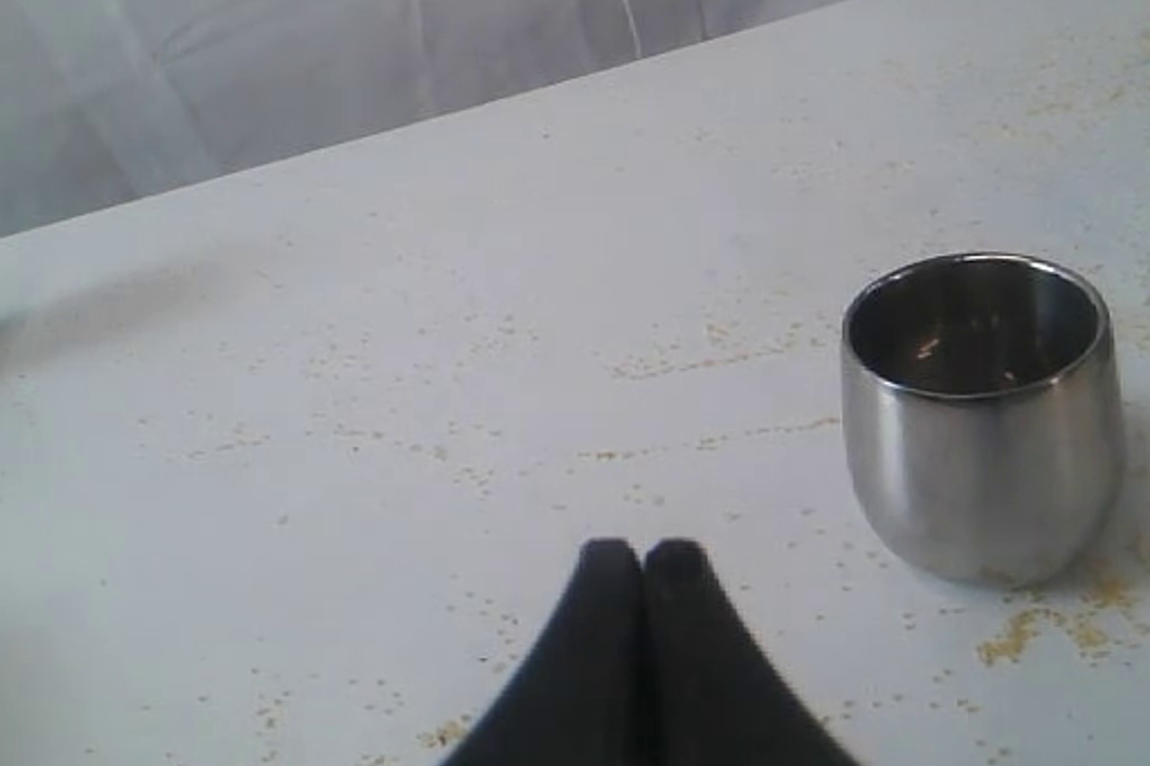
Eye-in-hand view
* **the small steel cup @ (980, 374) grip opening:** 0.07m
